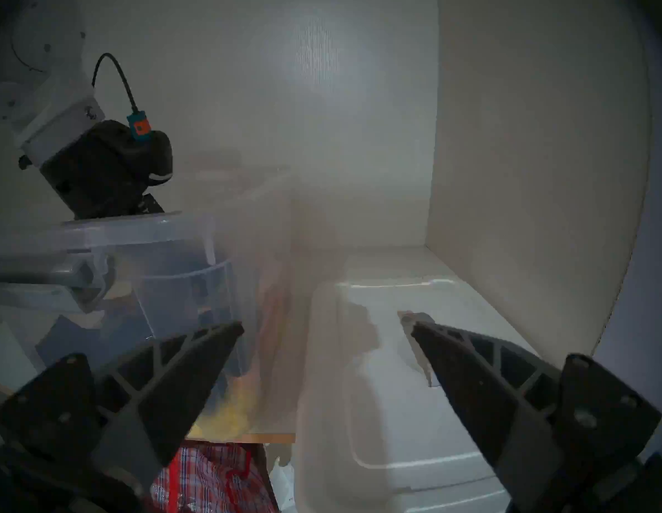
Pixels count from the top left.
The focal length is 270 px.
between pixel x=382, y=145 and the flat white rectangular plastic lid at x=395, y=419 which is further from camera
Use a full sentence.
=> Between pixel x=382, y=145 and the flat white rectangular plastic lid at x=395, y=419, the object deeper in the scene is pixel x=382, y=145.
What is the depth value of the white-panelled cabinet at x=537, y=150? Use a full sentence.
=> The distance from the camera to the white-panelled cabinet at x=537, y=150 is 0.316 m.
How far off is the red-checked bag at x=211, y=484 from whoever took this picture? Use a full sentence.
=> From the look of it, the red-checked bag at x=211, y=484 is 0.667 m from the camera.
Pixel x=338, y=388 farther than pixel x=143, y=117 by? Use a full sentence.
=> Relative to the camera, pixel x=338, y=388 is deeper than pixel x=143, y=117 by 0.108 m.
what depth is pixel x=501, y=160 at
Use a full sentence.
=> The distance from the camera to pixel x=501, y=160 is 0.394 m.
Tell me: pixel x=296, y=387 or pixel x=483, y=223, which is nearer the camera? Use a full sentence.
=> In the comparison between pixel x=296, y=387 and pixel x=483, y=223, the closer to the camera is pixel x=296, y=387.
